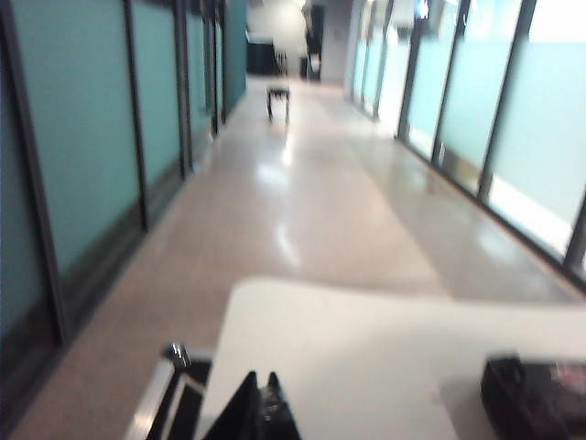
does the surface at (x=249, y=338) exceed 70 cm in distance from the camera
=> No
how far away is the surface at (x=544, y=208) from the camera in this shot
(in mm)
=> ~2517 mm
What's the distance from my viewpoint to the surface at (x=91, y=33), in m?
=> ~1.544 m
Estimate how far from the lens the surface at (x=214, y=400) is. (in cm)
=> ~41.8 cm
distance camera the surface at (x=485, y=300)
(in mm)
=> ~1987 mm
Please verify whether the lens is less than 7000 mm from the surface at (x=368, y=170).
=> Yes
